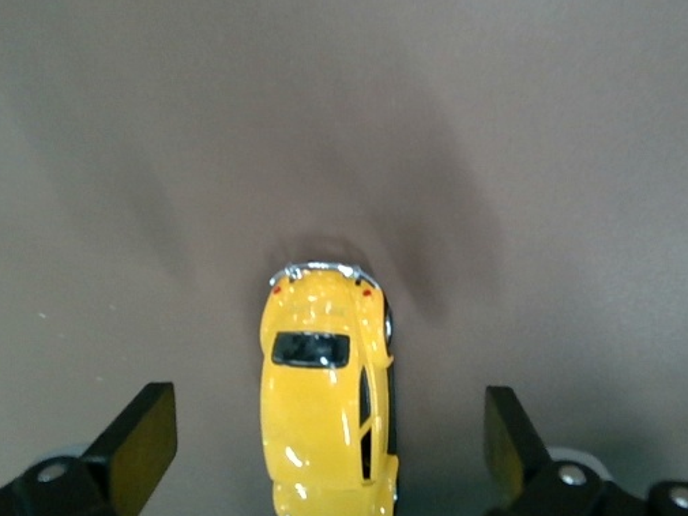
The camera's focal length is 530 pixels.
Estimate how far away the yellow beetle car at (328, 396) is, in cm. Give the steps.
Actual size ≈ 4.4 cm
Opposite edges: (261, 400), (393, 394)
Size in the image = √((393 − 261)² + (400 − 394)²) = 132 px
Depth = focal length × actual size ÷ size in the image = 530 × 4.4 ÷ 132 = 17.7 cm
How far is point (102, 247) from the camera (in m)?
0.208
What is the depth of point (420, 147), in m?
0.178
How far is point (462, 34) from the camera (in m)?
0.170
